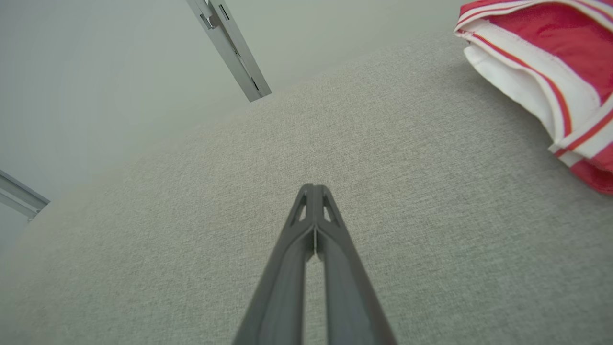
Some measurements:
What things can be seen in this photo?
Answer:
The photo shows a grey gripper, a red and white folded cloth, a speckled grey surface, and some metal strips or rails near the edges.
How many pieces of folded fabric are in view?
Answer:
There is one piece of folded fabric in view.
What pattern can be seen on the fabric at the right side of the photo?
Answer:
It has red and white stripes along its edges.
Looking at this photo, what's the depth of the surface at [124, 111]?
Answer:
About 717 mm.
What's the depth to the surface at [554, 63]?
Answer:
About 148 mm.
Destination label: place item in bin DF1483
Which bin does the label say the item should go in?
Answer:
Bin DF1483
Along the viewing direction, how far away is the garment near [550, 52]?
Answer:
About 155 mm.
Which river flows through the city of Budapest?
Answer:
The Danube flows through Budapest.
